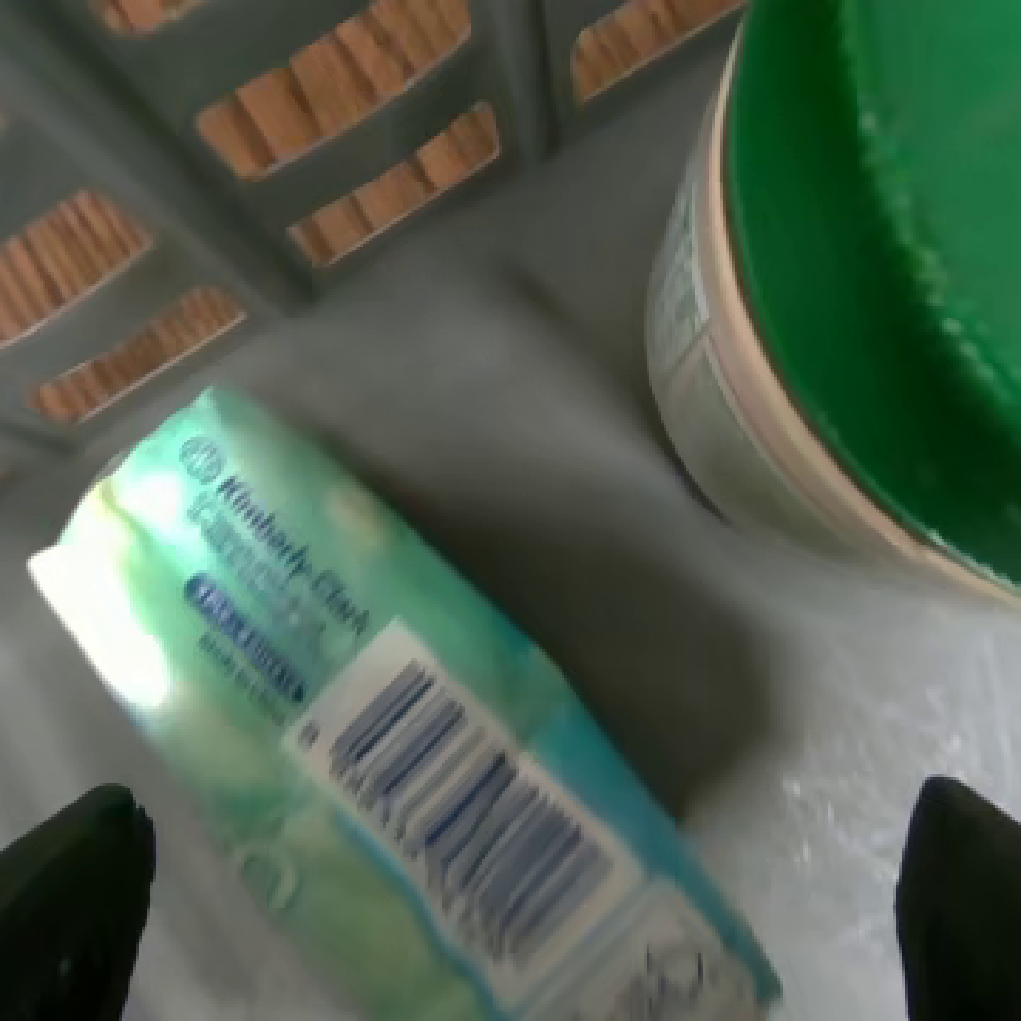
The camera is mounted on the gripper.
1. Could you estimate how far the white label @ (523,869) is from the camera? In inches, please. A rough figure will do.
3in
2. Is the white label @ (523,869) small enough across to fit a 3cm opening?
yes
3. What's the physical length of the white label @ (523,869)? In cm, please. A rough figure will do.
3cm
